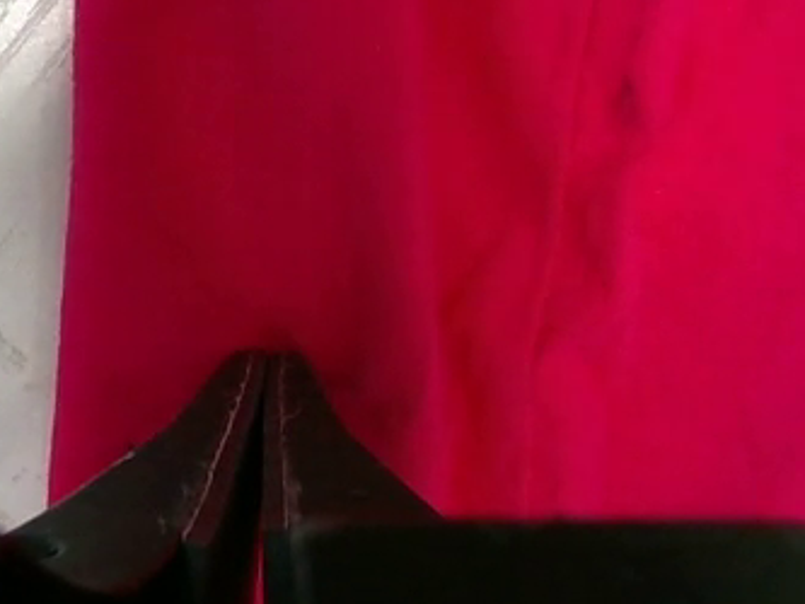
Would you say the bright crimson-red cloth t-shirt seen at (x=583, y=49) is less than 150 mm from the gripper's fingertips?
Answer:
yes
